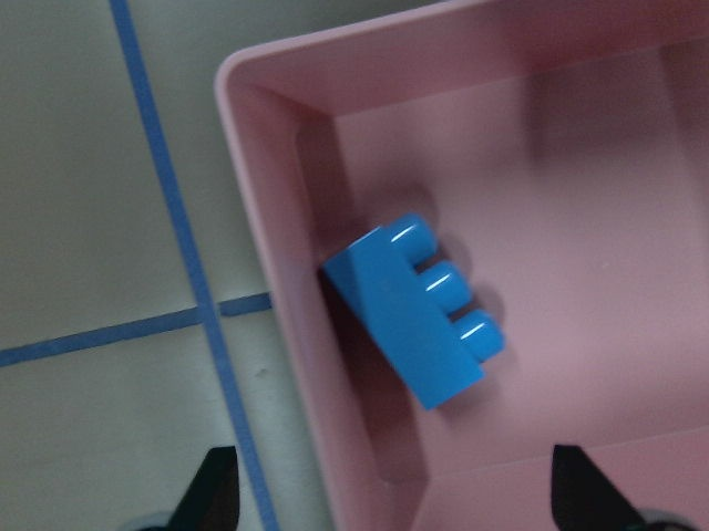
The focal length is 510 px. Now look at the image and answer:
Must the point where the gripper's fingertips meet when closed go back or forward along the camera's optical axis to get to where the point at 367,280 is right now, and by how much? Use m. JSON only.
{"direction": "forward", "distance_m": 0.101}

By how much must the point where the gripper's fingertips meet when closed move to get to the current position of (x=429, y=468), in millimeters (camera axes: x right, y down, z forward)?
(31, 63, 147)

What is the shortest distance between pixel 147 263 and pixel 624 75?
287 millimetres

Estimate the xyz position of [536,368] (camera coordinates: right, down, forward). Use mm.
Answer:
(104, 59, 297)

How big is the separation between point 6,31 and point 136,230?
134 mm

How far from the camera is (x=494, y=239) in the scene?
290 mm

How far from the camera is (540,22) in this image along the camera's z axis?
0.22 metres

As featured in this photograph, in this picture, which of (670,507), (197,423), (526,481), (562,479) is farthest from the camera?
(197,423)

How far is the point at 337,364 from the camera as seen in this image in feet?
0.92

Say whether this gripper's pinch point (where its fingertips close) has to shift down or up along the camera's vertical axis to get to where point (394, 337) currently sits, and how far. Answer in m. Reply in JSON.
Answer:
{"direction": "up", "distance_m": 0.021}

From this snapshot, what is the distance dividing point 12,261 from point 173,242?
9.9 cm

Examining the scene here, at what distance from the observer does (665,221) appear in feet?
0.93

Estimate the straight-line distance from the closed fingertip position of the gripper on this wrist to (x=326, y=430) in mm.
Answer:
59

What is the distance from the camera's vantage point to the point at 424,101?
28.4 cm

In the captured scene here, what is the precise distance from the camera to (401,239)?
0.26m

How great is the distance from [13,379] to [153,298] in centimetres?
10.4

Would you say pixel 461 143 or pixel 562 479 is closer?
pixel 562 479

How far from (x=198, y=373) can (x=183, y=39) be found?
0.633 feet

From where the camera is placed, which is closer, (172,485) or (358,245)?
(358,245)

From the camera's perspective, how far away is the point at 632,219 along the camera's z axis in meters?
0.28

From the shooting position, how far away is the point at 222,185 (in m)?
0.30

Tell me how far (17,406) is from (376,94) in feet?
0.94

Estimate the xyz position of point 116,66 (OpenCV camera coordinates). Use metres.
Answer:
(-0.136, -0.114, 0.290)

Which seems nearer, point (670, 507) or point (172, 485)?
point (670, 507)

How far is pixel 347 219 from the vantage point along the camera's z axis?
0.29 m

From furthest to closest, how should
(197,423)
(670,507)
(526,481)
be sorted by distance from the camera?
(197,423) → (526,481) → (670,507)

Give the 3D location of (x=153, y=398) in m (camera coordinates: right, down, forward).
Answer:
(-0.124, 0.080, 0.311)
